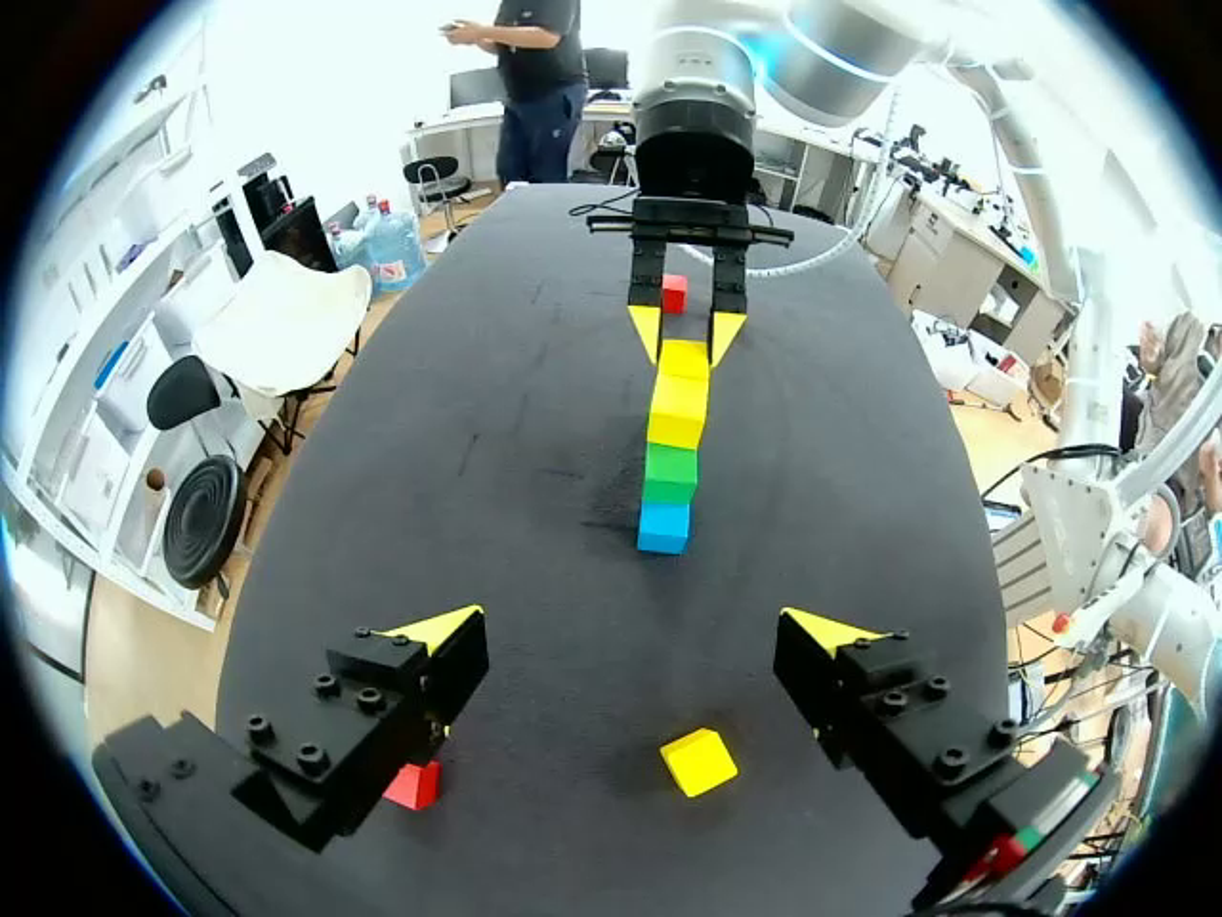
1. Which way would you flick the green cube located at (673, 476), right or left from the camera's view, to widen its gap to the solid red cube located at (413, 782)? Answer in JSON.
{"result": "right"}
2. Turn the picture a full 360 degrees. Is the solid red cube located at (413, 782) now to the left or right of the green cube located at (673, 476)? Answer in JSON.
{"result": "left"}
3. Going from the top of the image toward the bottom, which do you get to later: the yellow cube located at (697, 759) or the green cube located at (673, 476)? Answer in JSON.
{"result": "the yellow cube"}
